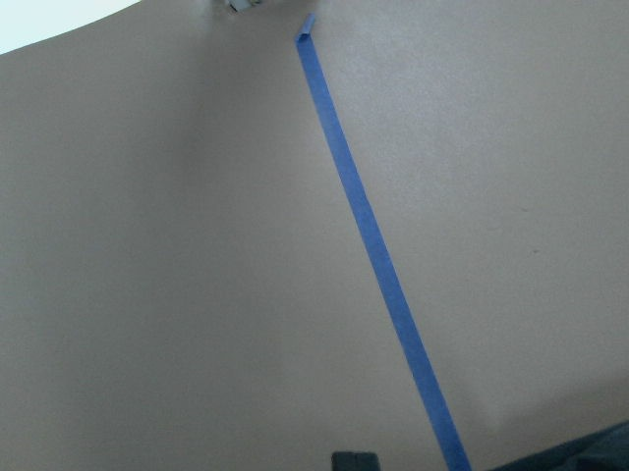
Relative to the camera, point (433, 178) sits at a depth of 238 millimetres.
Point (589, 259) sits 222 millimetres from the camera.
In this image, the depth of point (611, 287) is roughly 218 millimetres.
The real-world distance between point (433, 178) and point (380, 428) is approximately 127 millimetres.
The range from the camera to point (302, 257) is 234 millimetres.
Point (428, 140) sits 244 millimetres from the camera.
